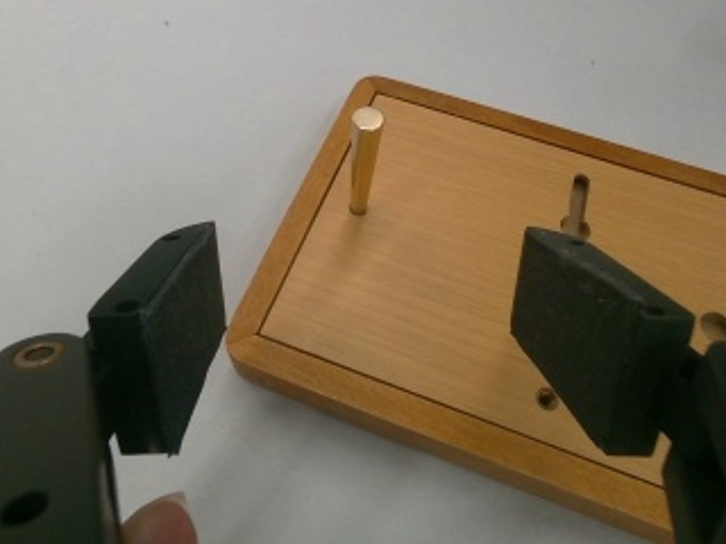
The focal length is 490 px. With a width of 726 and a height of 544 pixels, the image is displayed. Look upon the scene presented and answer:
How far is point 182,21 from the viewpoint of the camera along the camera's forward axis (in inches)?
8.78

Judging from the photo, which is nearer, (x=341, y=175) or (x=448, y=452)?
(x=448, y=452)

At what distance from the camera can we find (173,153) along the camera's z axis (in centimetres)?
18.5

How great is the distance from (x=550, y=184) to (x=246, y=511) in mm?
142

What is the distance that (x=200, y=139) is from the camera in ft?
0.62

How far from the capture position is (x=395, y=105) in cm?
18.6

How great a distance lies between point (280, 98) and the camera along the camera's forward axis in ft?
0.66

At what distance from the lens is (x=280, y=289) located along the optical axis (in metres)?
0.14

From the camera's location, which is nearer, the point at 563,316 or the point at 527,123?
the point at 563,316

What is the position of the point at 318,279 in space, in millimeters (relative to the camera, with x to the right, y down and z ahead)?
(-13, 2, 148)

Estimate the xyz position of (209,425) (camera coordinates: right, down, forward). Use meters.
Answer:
(-0.044, 0.044, 0.138)

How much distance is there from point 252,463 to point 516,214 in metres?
0.11

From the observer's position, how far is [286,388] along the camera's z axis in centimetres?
13.8

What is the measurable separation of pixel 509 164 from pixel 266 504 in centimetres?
13.5

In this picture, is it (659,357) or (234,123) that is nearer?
(659,357)

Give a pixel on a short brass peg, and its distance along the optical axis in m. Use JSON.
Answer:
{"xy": [364, 162], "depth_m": 0.142}

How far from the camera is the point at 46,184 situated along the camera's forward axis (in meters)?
0.17

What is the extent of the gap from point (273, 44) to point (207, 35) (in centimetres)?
3.2
